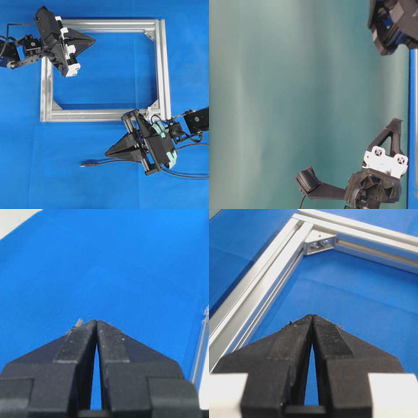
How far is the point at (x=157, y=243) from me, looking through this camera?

16.7 in

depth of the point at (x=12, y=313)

11.1 in

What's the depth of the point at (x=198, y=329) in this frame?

12.7 in

